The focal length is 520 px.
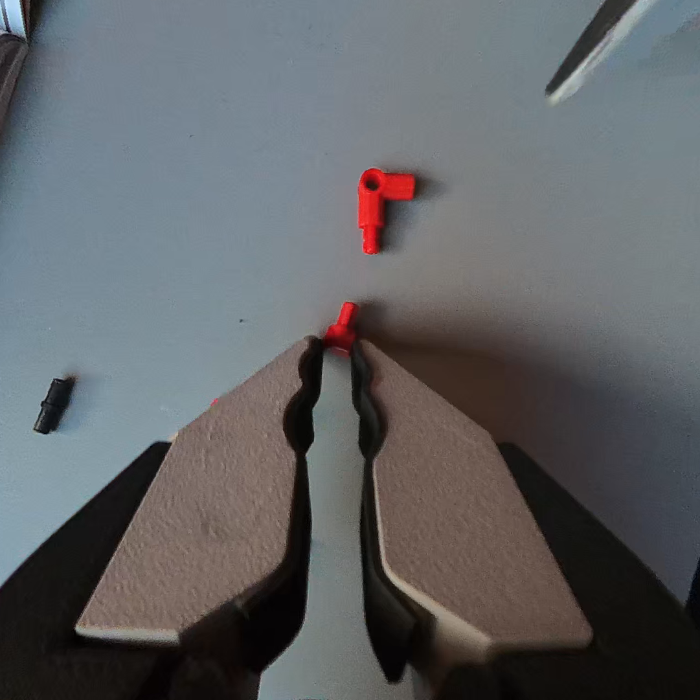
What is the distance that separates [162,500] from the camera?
0.266 ft

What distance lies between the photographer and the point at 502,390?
0.156 meters

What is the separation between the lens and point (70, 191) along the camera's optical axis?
0.158 meters

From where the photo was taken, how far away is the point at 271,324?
15.6 cm

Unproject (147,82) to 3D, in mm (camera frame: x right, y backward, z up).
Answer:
(-61, -162, 79)

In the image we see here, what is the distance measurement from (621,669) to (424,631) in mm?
23

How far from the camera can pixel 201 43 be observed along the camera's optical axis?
16.4cm

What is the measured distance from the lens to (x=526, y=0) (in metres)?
0.170

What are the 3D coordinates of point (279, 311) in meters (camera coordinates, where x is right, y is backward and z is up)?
(-0.021, -0.156, 0.011)

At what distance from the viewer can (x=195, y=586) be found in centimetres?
6.7

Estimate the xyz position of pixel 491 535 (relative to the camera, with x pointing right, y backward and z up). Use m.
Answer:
(0.021, -0.076, -0.028)

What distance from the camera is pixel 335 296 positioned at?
0.516ft

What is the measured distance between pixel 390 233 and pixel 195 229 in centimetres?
5.8

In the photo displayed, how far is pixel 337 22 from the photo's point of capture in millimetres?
167
